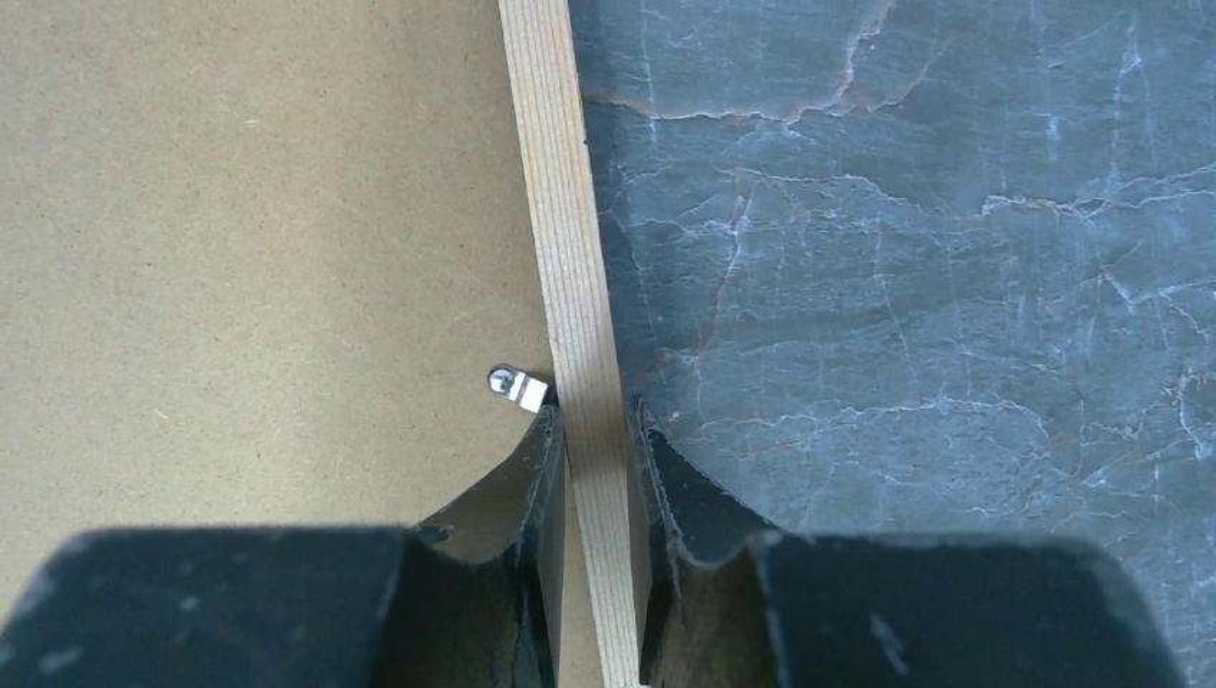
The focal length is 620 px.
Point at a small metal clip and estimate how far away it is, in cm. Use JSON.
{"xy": [508, 380], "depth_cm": 15.4}
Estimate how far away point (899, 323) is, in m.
0.17
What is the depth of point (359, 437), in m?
0.15
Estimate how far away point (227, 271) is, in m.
0.14
